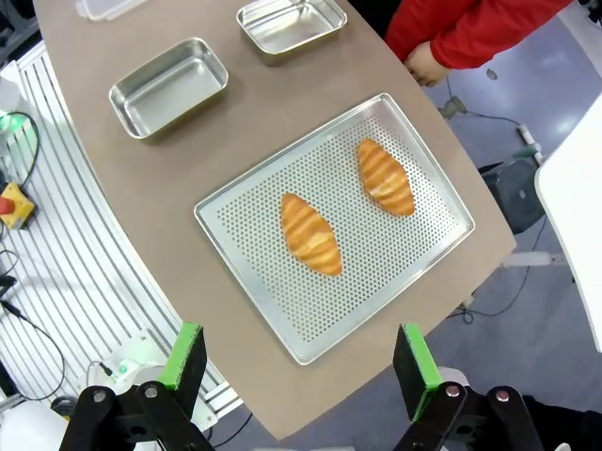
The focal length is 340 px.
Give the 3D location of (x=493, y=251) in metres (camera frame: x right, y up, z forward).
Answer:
(0.376, -0.036, 0.597)

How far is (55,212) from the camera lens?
0.61 m

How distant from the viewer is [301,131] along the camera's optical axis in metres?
0.56

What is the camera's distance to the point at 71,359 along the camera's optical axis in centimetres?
58.8

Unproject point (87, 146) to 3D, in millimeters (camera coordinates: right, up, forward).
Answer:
(-379, 153, 504)

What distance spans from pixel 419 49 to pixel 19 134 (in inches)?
37.82

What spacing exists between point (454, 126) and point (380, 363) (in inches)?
59.02

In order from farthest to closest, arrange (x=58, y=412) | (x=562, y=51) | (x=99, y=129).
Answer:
1. (x=562, y=51)
2. (x=58, y=412)
3. (x=99, y=129)

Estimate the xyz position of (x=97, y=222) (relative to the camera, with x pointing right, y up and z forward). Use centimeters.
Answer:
(-42.9, 2.3, 62.4)

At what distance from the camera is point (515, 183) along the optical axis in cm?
116.3

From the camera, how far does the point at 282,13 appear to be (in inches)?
22.56

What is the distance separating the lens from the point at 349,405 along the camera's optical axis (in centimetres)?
143.3

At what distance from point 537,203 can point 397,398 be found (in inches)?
43.34

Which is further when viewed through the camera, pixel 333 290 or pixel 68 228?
pixel 68 228

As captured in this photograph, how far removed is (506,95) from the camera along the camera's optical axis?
5.634 feet

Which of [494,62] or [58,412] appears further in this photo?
[494,62]

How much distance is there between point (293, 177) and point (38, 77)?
0.74 metres

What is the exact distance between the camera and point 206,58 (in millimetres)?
524

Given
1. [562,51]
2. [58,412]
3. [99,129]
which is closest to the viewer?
[99,129]

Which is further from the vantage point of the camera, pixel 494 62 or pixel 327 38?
pixel 494 62

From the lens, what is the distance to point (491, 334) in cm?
155.0

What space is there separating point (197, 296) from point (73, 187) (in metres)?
0.40

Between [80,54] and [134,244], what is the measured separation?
0.41m
